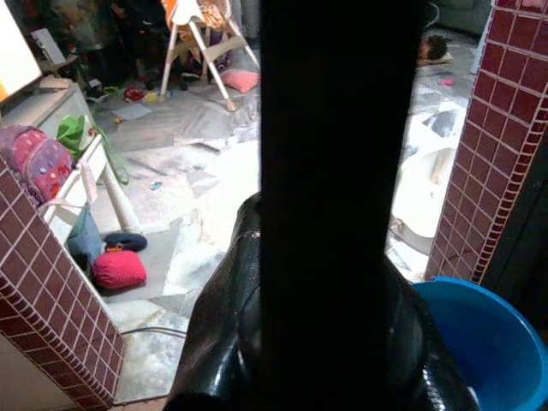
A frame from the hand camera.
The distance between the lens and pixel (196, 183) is 1531 mm.
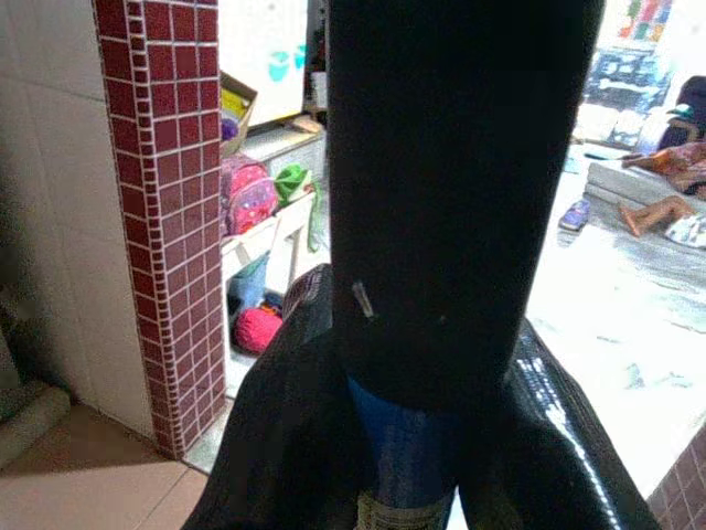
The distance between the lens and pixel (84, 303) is 885 mm.
